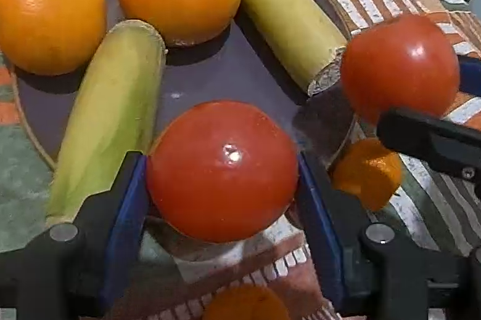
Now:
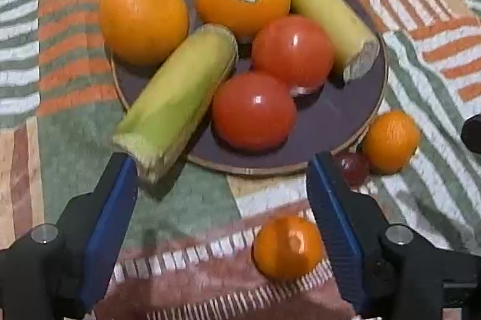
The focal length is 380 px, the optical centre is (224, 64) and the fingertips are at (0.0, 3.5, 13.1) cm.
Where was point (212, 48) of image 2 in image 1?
[137, 53]
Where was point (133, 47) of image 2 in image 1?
[29, 51]
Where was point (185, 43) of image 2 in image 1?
[103, 46]
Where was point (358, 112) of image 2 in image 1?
[327, 136]
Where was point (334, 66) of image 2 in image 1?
[296, 75]
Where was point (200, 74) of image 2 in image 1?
[124, 90]
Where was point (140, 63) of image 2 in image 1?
[44, 72]
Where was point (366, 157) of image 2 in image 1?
[338, 186]
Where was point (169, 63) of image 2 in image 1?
[89, 75]
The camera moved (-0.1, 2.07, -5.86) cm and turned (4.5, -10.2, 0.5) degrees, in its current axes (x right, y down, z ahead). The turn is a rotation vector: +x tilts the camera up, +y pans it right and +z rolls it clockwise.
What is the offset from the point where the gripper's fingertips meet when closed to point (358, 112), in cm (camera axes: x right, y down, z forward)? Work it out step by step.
Same point in image 1: (327, 136)
Lens distortion: small
With the camera's turn undone = (327, 136) rotated by (-4.5, 10.2, -0.5) degrees = (408, 172)
Parallax in y = 172 − 112 = 60 px
Pixels from centre = 172 − 64 = 108 px
Depth = (focal length × move down − pixels from centre × move ahead) ÷ parallax = (380 × 2.07 − 108 × (-5.86)) ÷ 60 = (786.6 − (-632.88)) ÷ 60 = 1419.48 ÷ 60 = 23.7 cm
Right of the camera ≈ 8.8 cm
Down from the camera ≈ 3.2 cm
Offset = (right, down, depth) − fingertips = (8.8, 3.2, 23.7) − (0.0, 3.5, 13.1) = (8.8, -0.3, 10.6) cm
Between the fingers? no
